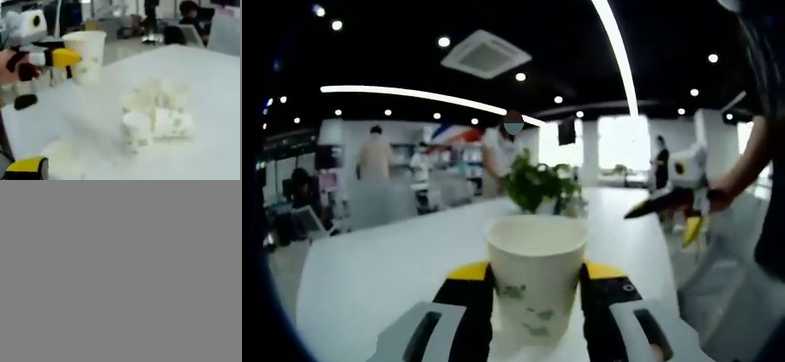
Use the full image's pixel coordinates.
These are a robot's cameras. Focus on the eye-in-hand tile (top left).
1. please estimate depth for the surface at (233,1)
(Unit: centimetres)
Somewhere near 221.8 centimetres.
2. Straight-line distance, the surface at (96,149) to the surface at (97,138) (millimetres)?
37 millimetres
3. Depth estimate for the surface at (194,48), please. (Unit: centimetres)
The camera is 112.7 centimetres from the surface at (194,48).
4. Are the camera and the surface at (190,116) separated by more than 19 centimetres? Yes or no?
yes
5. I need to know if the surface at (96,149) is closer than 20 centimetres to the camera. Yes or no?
no
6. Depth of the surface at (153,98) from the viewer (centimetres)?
Roughly 38.2 centimetres from the viewpoint.
